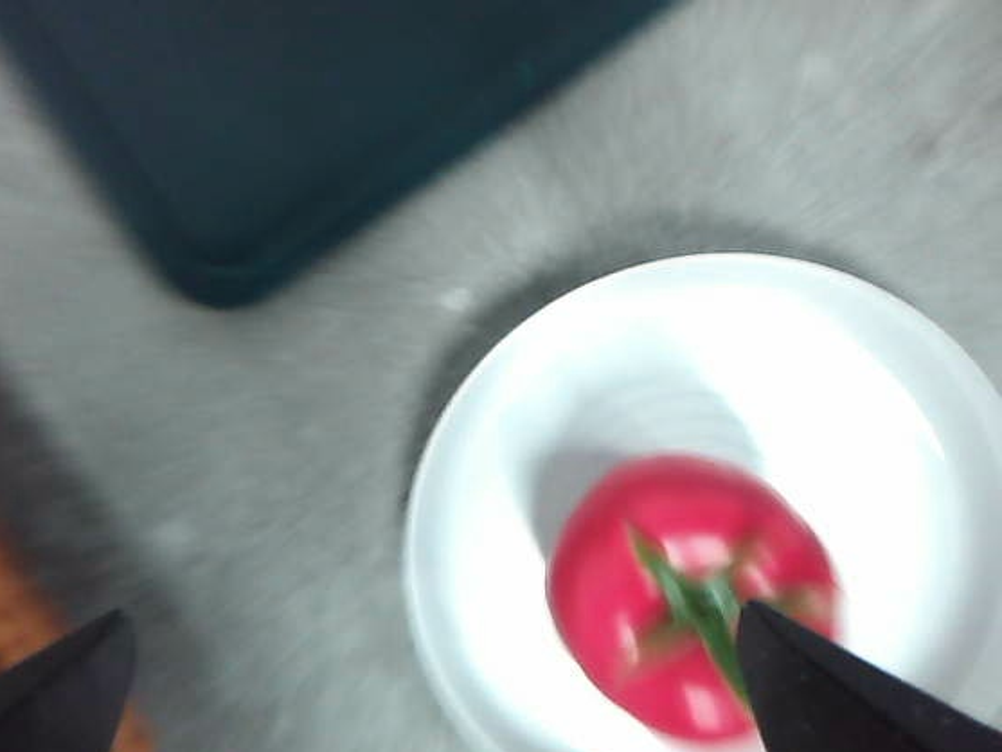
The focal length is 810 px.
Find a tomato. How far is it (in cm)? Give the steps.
Pixel: (680, 538)
Edge pixels: (602, 690), (772, 489)
Apparent size = √((772 - 602)² + (690 - 489)²) = 263 px
True size ≈ 7.0 cm
Distance = focal length × true size / apparent size = 810 × 7.0 / 263 = 21.6 cm
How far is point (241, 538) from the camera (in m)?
0.281
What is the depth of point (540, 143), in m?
0.255
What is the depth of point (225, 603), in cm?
28.5
